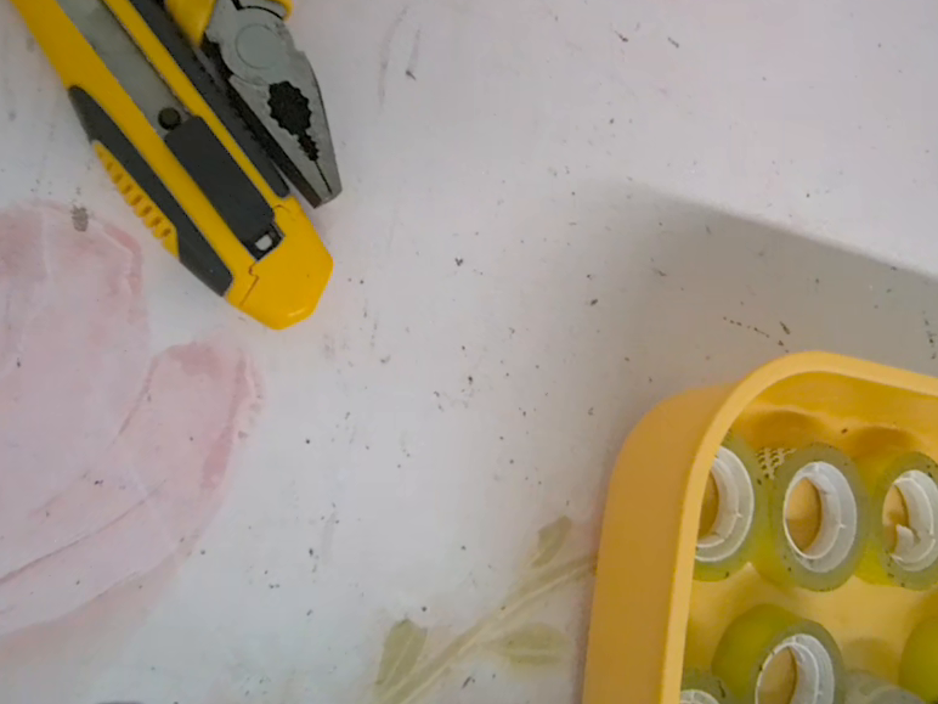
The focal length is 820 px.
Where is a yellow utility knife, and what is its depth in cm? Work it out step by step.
Position in the image: (167, 130)
Opposite edges: (58, 72), (157, 5)
Apparent size = sqrt((157 - 58)^2 + (72 - 5)^2) = 120 px
Actual size ≈ 2.9 cm
Distance = focal length * actual size / apparent size = 820 * 2.9 / 120 = 19.8 cm
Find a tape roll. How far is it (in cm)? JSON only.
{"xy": [774, 657], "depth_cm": 29.6}
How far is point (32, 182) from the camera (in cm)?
21.6
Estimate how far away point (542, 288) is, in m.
0.277
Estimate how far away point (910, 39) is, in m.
0.368
